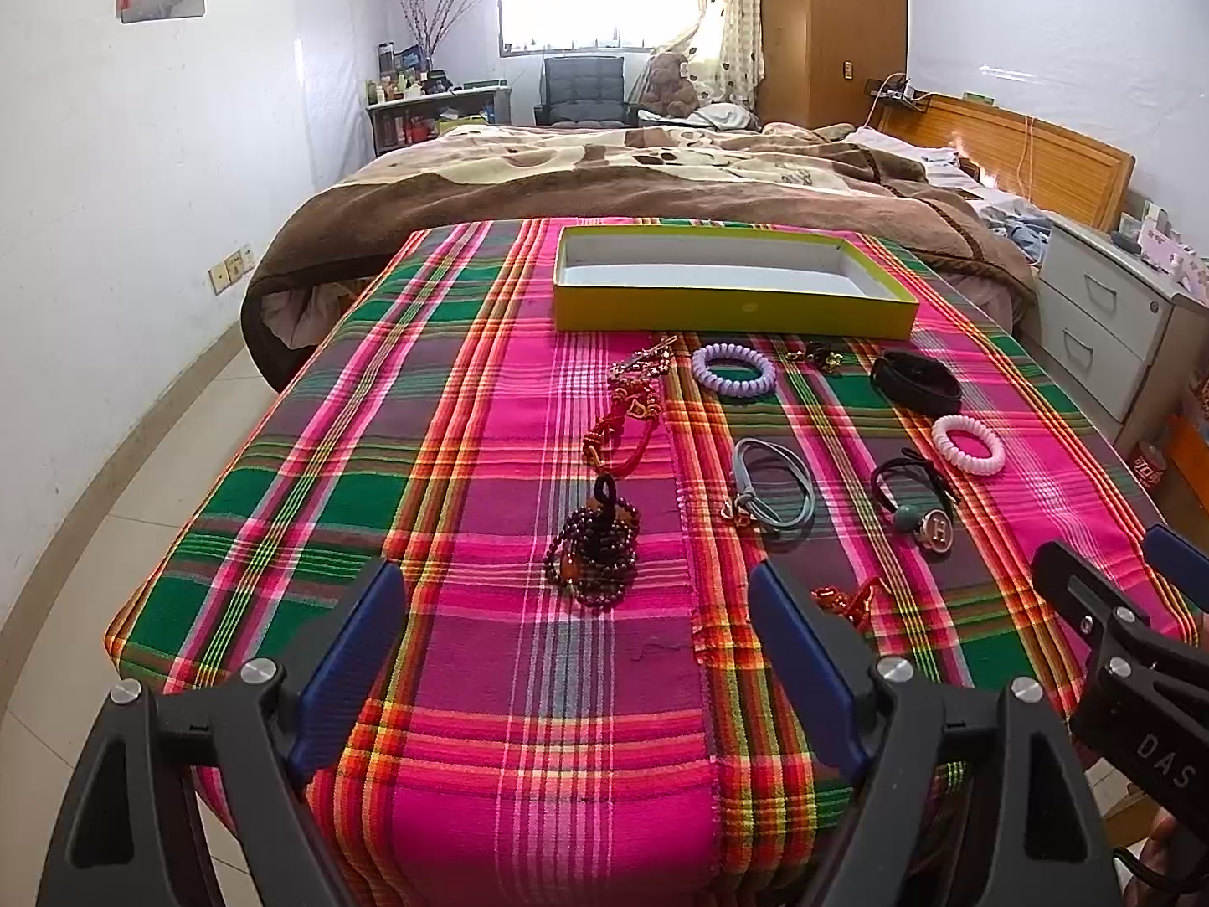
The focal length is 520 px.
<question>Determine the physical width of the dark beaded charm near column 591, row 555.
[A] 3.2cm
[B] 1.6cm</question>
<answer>[A]</answer>
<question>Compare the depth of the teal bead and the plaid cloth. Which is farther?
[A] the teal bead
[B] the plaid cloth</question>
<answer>[A]</answer>
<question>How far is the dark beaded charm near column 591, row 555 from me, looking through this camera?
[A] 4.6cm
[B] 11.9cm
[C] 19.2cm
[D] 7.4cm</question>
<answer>[C]</answer>
